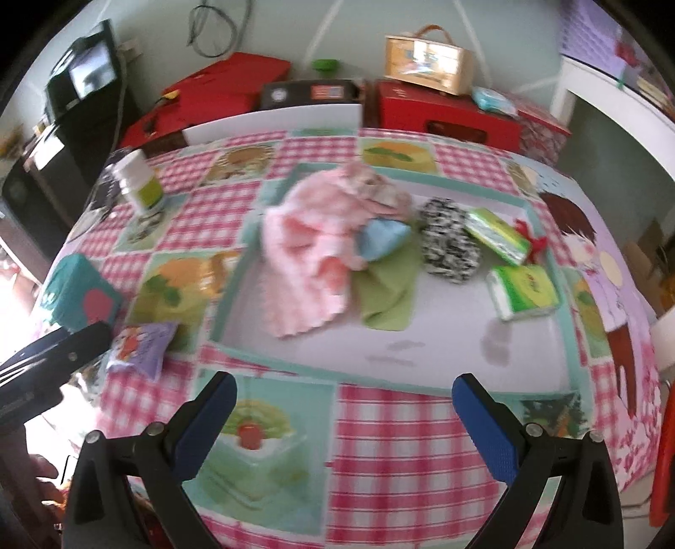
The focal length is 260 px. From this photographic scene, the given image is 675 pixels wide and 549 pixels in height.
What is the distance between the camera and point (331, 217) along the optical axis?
177 mm

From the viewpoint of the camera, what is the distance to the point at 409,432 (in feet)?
0.52

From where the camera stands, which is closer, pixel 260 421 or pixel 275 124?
pixel 260 421

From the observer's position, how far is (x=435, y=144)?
0.35 meters

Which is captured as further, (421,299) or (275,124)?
(275,124)

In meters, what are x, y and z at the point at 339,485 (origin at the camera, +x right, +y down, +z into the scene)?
(-0.002, 0.123, 0.139)

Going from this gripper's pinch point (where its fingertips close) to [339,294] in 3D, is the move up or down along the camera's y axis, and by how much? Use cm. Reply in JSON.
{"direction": "up", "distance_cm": 3.9}

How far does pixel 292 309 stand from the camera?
202mm

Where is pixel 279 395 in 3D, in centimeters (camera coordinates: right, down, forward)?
(-4.6, 7.1, 17.5)

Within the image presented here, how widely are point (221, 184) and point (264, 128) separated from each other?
21.5cm

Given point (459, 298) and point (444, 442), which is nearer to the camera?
point (444, 442)

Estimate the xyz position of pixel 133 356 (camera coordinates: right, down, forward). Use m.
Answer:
(-0.188, 0.053, 0.173)

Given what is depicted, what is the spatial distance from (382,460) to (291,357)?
0.326 ft

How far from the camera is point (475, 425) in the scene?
0.262 ft

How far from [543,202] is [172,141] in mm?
911

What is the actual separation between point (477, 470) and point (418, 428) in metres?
0.06

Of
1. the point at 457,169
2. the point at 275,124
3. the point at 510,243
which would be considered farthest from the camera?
the point at 275,124

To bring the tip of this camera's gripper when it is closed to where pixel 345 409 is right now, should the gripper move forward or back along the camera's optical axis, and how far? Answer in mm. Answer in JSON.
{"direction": "forward", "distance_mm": 40}

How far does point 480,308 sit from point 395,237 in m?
0.10

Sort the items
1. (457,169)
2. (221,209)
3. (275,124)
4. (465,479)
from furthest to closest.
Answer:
(275,124) > (457,169) > (221,209) > (465,479)

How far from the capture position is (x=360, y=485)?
13.8cm

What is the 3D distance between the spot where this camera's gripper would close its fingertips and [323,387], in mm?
58

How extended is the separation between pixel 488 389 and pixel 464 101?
613mm

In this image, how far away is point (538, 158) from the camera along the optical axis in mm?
479

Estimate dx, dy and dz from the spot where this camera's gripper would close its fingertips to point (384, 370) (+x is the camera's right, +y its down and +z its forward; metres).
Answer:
(0.029, 0.016, 0.051)

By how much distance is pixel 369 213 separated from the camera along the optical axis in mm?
207

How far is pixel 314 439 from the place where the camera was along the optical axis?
0.16 meters
